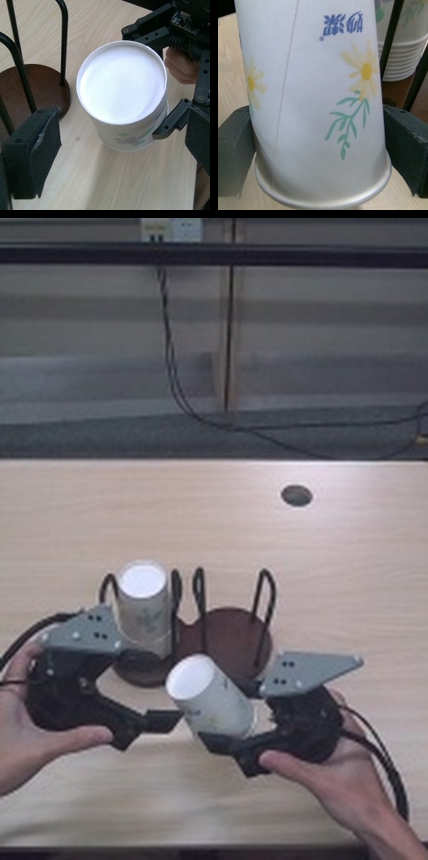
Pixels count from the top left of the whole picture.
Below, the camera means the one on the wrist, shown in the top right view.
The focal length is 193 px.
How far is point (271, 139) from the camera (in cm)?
6.2
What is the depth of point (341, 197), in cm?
6.1
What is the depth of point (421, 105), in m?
0.183
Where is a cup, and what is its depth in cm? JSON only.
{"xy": [313, 96], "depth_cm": 5.5}
